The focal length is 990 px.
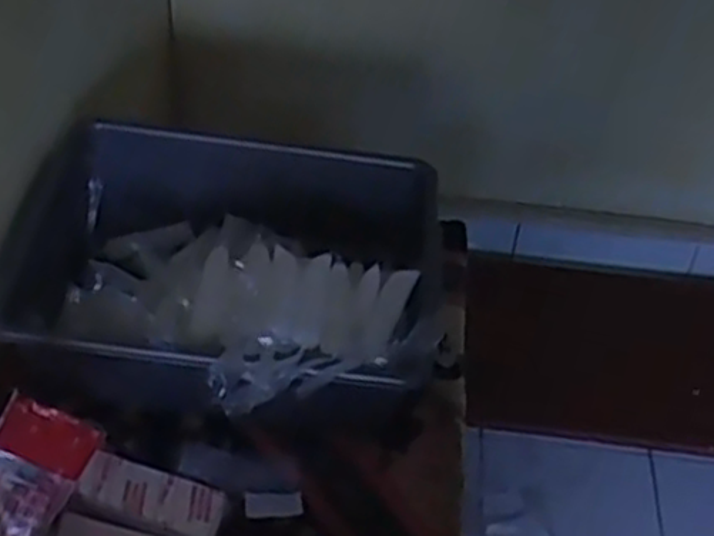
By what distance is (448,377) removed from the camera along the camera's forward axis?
3.230 feet

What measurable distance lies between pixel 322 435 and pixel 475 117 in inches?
29.76

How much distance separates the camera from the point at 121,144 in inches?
39.45

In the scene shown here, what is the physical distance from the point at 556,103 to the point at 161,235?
0.636 meters

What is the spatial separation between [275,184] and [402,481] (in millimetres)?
338

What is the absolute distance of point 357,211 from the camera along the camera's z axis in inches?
41.32

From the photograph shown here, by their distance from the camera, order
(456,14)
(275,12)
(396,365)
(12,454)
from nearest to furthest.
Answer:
1. (12,454)
2. (396,365)
3. (456,14)
4. (275,12)

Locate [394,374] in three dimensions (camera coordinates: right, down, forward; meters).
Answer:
(0.031, 0.089, 0.823)

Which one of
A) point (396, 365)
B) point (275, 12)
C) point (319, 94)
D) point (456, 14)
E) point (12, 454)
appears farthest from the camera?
point (319, 94)

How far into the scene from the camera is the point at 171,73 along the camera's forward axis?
1.637 meters

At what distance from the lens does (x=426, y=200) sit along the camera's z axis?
103.1cm

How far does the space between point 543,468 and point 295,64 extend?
766 mm

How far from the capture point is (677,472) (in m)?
1.601

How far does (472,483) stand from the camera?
5.268 feet

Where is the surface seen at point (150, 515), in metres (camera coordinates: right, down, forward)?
(-0.170, 0.203, 0.808)

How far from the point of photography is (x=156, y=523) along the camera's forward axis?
31.75 inches

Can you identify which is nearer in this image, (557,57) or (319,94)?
(557,57)

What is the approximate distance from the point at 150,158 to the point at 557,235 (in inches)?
30.58

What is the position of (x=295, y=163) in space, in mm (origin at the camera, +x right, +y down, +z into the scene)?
(-63, -107, 1010)

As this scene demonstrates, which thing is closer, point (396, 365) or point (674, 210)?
point (396, 365)

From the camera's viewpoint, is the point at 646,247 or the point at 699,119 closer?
the point at 699,119

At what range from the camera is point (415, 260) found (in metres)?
1.084

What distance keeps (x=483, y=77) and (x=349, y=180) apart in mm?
470
